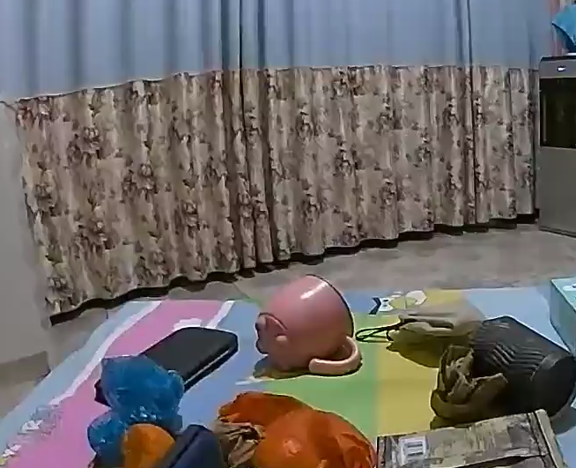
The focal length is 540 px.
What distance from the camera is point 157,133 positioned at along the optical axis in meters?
2.403

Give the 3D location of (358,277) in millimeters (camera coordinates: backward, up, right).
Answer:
(-2480, -197, 324)

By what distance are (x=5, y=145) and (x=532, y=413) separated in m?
1.742

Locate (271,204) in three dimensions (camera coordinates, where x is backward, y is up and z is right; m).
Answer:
(-2.659, 0.141, -0.081)

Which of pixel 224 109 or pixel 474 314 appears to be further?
pixel 224 109

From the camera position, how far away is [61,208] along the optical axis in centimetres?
227.0

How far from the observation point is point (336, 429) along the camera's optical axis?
33.7cm

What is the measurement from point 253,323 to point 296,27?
221.3 cm

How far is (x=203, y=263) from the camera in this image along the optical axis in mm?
2577

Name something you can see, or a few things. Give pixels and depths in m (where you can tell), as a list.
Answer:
- orange bag (303,435)
- flat grey packet (475,462): 0.297 m

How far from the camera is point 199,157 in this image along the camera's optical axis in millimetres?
2485

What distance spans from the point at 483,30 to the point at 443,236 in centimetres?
124.7

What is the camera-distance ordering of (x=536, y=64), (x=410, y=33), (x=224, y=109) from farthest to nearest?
(x=536, y=64), (x=410, y=33), (x=224, y=109)

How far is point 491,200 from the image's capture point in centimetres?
305.4

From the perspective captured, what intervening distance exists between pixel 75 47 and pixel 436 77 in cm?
188.2

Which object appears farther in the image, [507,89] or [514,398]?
[507,89]

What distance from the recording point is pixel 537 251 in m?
2.553

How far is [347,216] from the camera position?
2.834 metres
